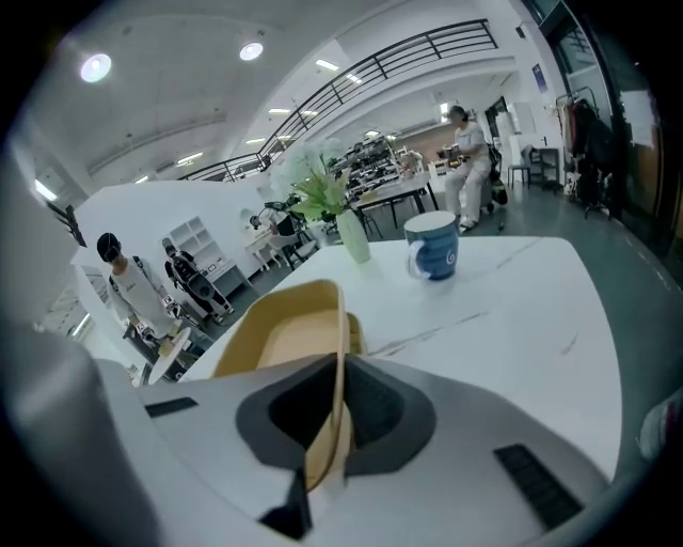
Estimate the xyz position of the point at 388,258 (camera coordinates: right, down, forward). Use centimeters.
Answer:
(10.1, -3.8, 35.7)

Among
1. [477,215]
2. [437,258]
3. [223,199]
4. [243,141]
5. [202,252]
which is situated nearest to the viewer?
[437,258]

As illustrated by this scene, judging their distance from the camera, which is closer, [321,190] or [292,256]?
[321,190]

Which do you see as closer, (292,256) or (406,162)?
(292,256)

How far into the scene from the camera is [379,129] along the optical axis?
311.7 centimetres

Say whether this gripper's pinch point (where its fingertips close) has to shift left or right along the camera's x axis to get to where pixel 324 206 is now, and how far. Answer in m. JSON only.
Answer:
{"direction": "left", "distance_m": 0.031}

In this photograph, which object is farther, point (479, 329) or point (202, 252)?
point (202, 252)

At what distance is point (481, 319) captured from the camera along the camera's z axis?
0.154m

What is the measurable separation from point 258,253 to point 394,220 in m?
2.958

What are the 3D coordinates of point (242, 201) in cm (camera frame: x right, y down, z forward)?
(-252.3, -182.0, 337.8)

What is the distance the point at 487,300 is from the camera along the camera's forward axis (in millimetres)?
168

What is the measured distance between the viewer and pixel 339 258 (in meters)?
0.470

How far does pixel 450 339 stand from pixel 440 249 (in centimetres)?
11.6

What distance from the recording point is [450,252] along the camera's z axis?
0.199 m

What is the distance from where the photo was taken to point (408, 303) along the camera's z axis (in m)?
0.229

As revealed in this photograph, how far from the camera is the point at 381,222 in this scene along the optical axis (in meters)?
2.808

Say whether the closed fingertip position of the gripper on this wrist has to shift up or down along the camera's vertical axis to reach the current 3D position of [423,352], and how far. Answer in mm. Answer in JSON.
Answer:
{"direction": "down", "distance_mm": 35}

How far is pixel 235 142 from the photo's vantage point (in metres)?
3.193

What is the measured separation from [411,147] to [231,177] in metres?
4.904

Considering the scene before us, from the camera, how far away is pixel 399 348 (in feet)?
0.586

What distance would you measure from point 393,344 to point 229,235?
396.2cm

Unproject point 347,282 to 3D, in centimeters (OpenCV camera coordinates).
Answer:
(0.6, 1.7, 34.6)

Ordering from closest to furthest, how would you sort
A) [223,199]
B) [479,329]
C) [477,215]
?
1. [479,329]
2. [477,215]
3. [223,199]

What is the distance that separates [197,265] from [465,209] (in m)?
4.427

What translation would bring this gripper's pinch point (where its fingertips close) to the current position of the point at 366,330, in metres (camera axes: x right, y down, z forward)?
(0.039, 0.028, 0.116)

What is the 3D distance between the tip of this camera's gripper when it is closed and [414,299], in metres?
0.168

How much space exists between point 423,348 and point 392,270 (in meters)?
0.174
